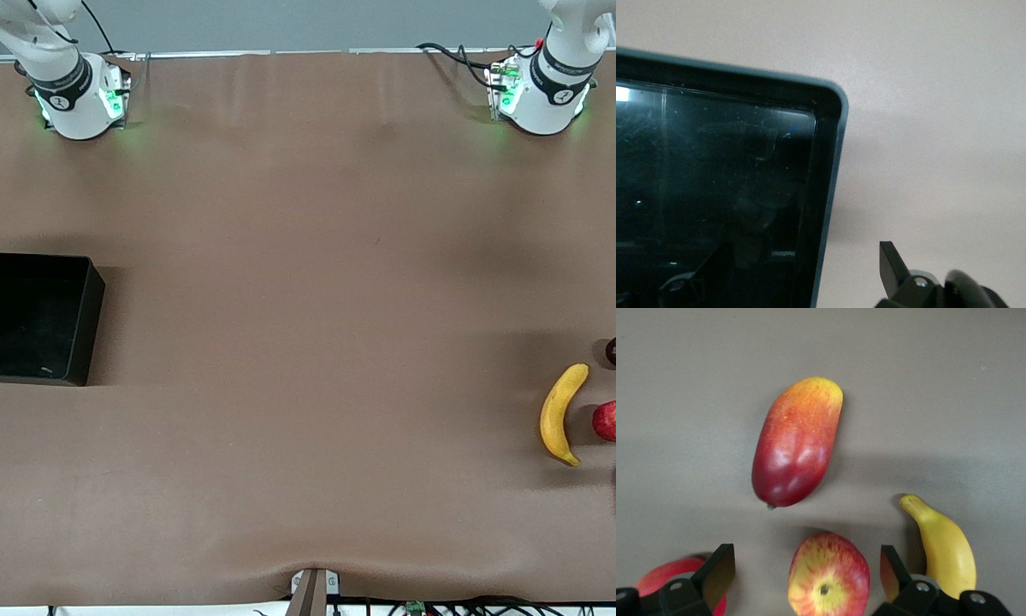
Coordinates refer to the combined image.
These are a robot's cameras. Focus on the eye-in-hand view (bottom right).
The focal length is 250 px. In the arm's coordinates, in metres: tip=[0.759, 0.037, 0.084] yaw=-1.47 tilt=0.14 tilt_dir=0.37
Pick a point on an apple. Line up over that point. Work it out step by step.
Apple: at (829, 574)
Going straight down, the gripper lands at: (812, 540)
Offset right in the image ≈ 0.014 m
Offset up in the image ≈ -0.021 m
Image right, in the arm's axes = (cos(yaw), sin(yaw)) = (cos(-1.47), sin(-1.47)) = (0.101, -0.995)
Image up, in the arm's axes = (-sin(yaw), cos(yaw)) = (0.995, 0.101)
Move = offset right × image right + offset up × image up = 0.014 × (0.101, -0.995) + (-0.021) × (0.995, 0.101) = (-0.019, -0.016) m
Goal = tip + move = (0.759, 0.037) + (-0.019, -0.016) = (0.740, 0.021) m
Length of the move = √((-0.019)² + (-0.016)²) = 0.025 m
Lined up already (within 0.02 m)? 0.025 ≥ 0.02, so no
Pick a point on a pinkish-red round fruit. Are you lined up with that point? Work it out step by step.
Pinkish-red round fruit: at (664, 572)
Going straight down, the gripper lands at: (812, 540)
Offset right in the image ≈ -0.128 m
Offset up in the image ≈ -0.025 m
Image right, in the arm's axes = (cos(yaw), sin(yaw)) = (cos(-1.47), sin(-1.47)) = (0.101, -0.995)
Image up, in the arm's axes = (-sin(yaw), cos(yaw)) = (0.995, 0.101)
Move = offset right × image right + offset up × image up = -0.128 × (0.101, -0.995) + (-0.025) × (0.995, 0.101) = (-0.038, 0.125) m
Goal = tip + move = (0.759, 0.037) + (-0.038, 0.125) = (0.721, 0.162) m
Length of the move = √((-0.038)² + 0.125²) = 0.131 m
Lined up (within 0.02 m)? 0.131 ≥ 0.02, so no
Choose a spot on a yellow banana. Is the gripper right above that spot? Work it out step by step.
Yellow banana: at (943, 548)
Going straight down, the gripper lands at: (812, 540)
Offset right in the image ≈ 0.112 m
Offset up in the image ≈ -0.011 m
Image right, in the arm's axes = (cos(yaw), sin(yaw)) = (cos(-1.47), sin(-1.47)) = (0.101, -0.995)
Image up, in the arm's axes = (-sin(yaw), cos(yaw)) = (0.995, 0.101)
Move = offset right × image right + offset up × image up = 0.112 × (0.101, -0.995) + (-0.011) × (0.995, 0.101) = (0.000, -0.113) m
Goal = tip + move = (0.759, 0.037) + (0.000, -0.113) = (0.759, -0.076) m
Length of the move = √(0.000² + (-0.113)²) = 0.113 m
Lined up (within 0.02 m)? 0.113 ≥ 0.02, so no
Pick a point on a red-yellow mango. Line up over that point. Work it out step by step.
Red-yellow mango: at (796, 443)
Going straight down, the gripper lands at: (812, 540)
Offset right in the image ≈ -0.010 m
Offset up in the image ≈ 0.080 m
Image right, in the arm's axes = (cos(yaw), sin(yaw)) = (cos(-1.47), sin(-1.47)) = (0.101, -0.995)
Image up, in the arm's axes = (-sin(yaw), cos(yaw)) = (0.995, 0.101)
Move = offset right × image right + offset up × image up = -0.010 × (0.101, -0.995) + 0.080 × (0.995, 0.101) = (0.079, 0.018) m
Goal = tip + move = (0.759, 0.037) + (0.079, 0.018) = (0.838, 0.055) m
Length of the move = √(0.079² + 0.018²) = 0.081 m
Lined up already (within 0.02 m)? 0.081 ≥ 0.02, so no
